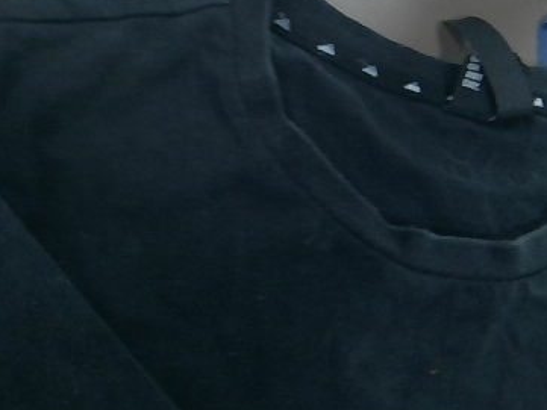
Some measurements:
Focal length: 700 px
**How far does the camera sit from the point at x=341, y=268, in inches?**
10.1 inches

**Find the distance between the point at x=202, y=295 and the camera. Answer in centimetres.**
23.2 centimetres

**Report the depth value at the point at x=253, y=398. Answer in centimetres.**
22.8 centimetres

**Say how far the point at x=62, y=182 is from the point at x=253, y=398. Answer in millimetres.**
92 millimetres

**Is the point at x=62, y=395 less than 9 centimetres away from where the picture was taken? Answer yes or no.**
no

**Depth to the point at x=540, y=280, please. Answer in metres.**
0.289 metres

